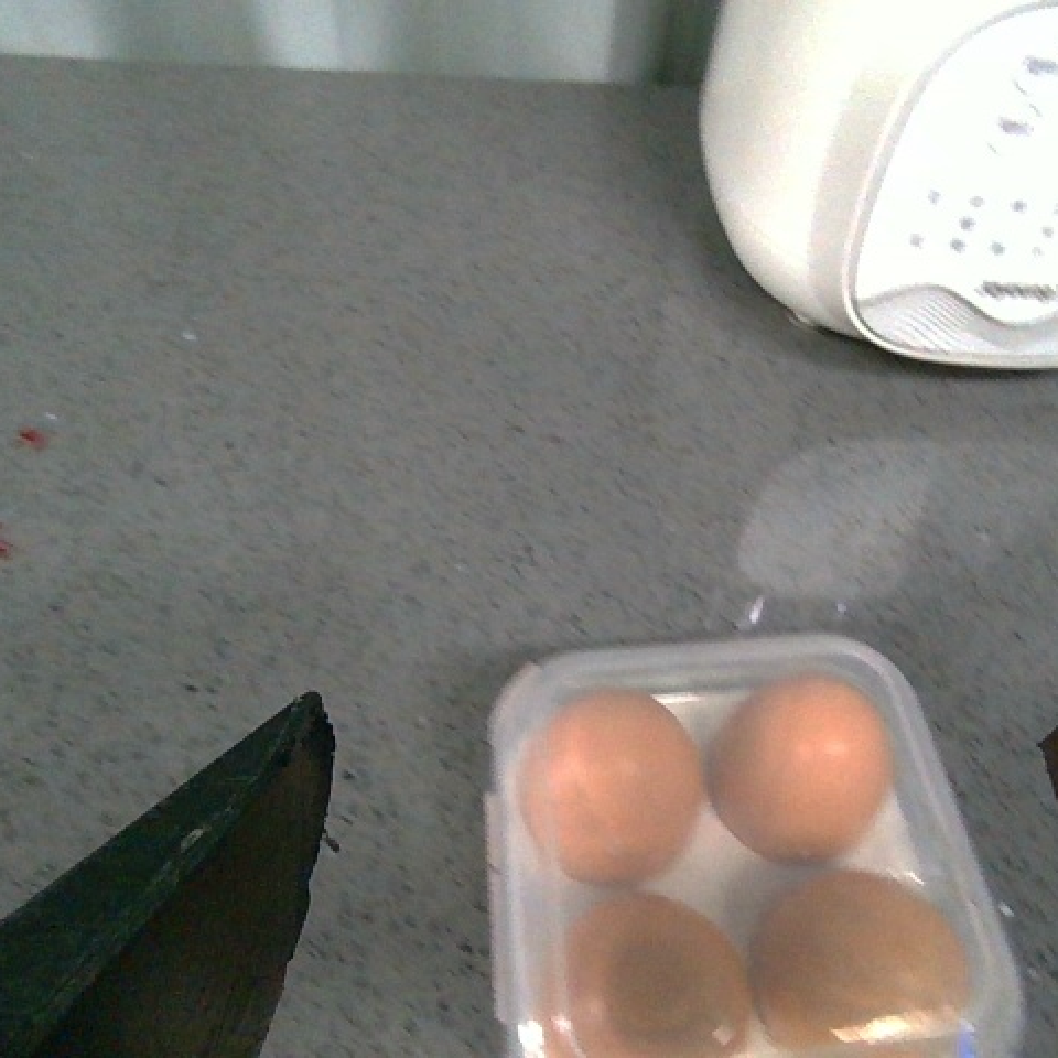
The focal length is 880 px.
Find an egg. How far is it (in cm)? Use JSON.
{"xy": [801, 759], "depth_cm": 19.6}
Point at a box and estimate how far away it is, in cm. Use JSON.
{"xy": [913, 843], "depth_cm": 18.9}
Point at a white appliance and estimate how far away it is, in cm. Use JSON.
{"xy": [962, 181], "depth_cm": 29.3}
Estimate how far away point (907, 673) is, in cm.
28.2
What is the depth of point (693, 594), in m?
0.290
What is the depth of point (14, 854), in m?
0.216
